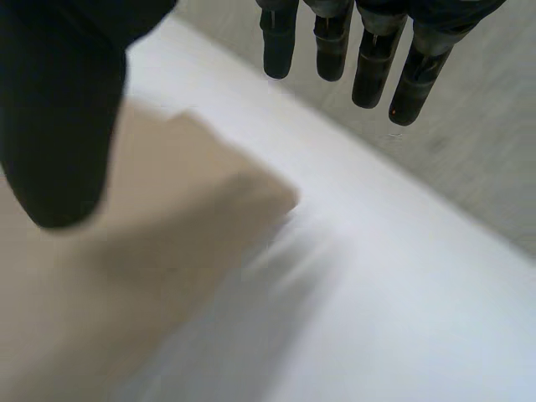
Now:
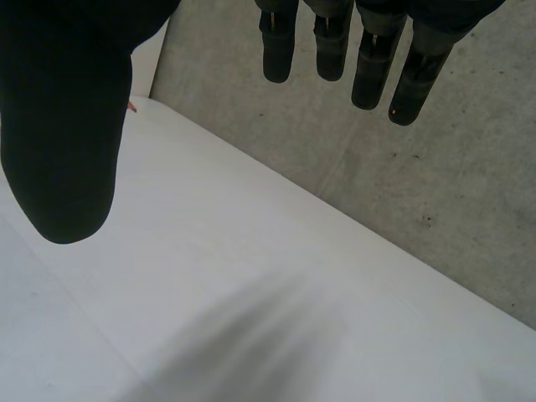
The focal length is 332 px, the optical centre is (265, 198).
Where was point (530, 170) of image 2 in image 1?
out of view
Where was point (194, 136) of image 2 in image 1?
[189, 40]
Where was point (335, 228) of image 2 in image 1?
[335, 144]
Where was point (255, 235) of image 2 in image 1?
[241, 140]
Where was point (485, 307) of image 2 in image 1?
[487, 236]
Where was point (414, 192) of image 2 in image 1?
[428, 109]
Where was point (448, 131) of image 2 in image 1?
[478, 34]
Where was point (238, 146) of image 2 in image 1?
[238, 55]
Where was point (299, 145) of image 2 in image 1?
[304, 53]
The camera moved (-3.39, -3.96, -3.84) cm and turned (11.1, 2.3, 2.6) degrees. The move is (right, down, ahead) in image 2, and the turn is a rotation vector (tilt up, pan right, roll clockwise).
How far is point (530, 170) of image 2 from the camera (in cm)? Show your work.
Same point in image 1: out of view, so can't triangulate
Depth by eye: about 52.7 cm
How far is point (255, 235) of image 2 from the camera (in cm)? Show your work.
Same point in image 1: (241, 140)
Lens distortion: small
Without the rotation = (241, 140) rotated by (-11.1, -2.3, -2.6) degrees = (227, 206)
Parallax in y = 206 - 235 = -29 px
Pixels from centre = 206 - 198 = 8 px
Depth = (focal length * move down - pixels from centre * move ahead) / parallax = (332 * (-3.96) - 8 * (-3.84)) / (-29) = (-1314.72 - (-30.72)) / (-29) = -1284 / (-29) = 44.3 cm
